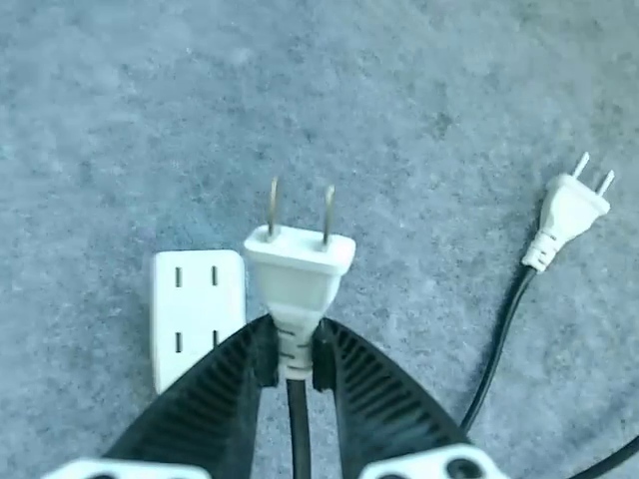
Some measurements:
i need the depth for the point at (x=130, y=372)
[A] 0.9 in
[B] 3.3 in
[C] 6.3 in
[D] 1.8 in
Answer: [C]
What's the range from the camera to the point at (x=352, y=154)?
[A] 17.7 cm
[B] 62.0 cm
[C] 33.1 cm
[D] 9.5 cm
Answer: [A]
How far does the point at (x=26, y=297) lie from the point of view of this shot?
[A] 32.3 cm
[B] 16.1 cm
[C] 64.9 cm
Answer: [B]
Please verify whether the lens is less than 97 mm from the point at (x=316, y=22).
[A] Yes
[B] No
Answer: [B]
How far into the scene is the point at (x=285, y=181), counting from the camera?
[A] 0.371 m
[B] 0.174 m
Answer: [B]
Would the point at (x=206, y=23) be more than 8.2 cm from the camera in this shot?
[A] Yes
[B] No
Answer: [A]
